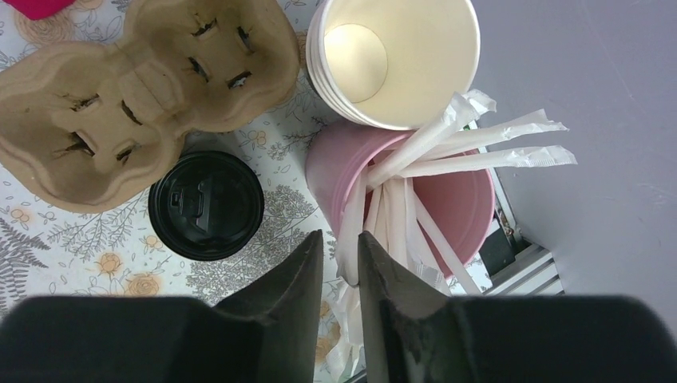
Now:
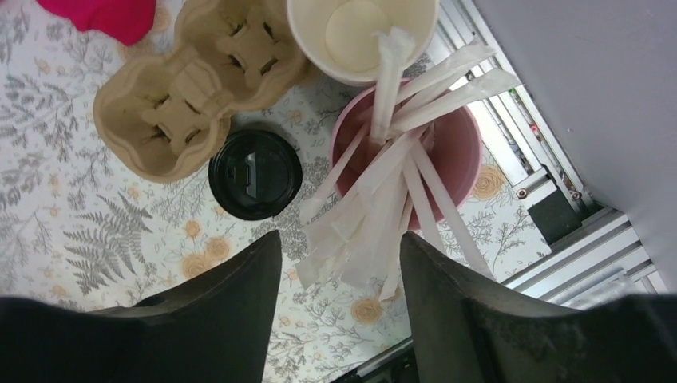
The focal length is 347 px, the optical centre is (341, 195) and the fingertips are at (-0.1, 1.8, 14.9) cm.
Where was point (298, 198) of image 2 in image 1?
[258, 231]
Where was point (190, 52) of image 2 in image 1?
[143, 49]
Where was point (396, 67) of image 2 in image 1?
[453, 128]
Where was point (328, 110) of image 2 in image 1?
[297, 135]
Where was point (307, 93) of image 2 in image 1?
[275, 114]
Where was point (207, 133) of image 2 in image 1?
[156, 153]
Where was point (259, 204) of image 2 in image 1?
[210, 239]
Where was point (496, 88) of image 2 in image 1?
[543, 161]
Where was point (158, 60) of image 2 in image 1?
[96, 52]
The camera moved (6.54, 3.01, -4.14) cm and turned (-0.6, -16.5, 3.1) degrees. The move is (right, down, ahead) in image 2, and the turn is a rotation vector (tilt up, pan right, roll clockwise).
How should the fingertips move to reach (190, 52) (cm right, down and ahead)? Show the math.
Match in image 1: (143, 49)
Lens distortion: small
With the camera's turn undone = (143, 49) rotated by (0.6, 16.5, -3.1) degrees = (252, 68)
Disparity in x = 252 - 190 = 62 px
Pixels from centre = 252 - 341 = -89 px
Depth = (focal length * move right - pixels from centre * move ahead) / disparity = (347 * 6.54 - (-89) * (-4.14)) / 62 = (2269.38 - 368.46) / 62 = 1900.92 / 62 = 30.7 cm
Right of the camera ~ -13.5 cm
Down from the camera ~ -12.8 cm
From the fingertips = (right, down, depth) - fingertips = (-13.5, -12.8, 30.7) - (-0.1, 1.8, 14.9) = (-13.4, -14.6, 15.8) cm
Between the fingers? no
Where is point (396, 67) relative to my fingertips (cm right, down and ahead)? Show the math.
Match in image 1: (453, 128)
Lens distortion: small
With the camera's turn undone = (453, 128) rotated by (0.6, 16.5, -3.1) degrees = (574, 104)
Disparity in x = 574 - 396 = 178 px
Pixels from centre = 574 - 341 = 233 px
Depth = (focal length * move right - pixels from centre * move ahead) / disparity = (347 * 6.54 - 233 * (-4.14)) / 178 = (2269.38 - (-964.62)) / 178 = 3234 / 178 = 18.2 cm
Right of the camera = (x - centre x) * depth / focal length = (396 - 341) * 18.2 / 347 = 2.9 cm
Down from the camera = (y - centre y) * depth / focal length = (67 - 195) * 18.2 / 347 = -6.7 cm
From the fingertips = (right, down, depth) - fingertips = (2.9, -6.7, 18.2) - (-0.1, 1.8, 14.9) = (3.0, -8.5, 3.3) cm
Between the fingers? no
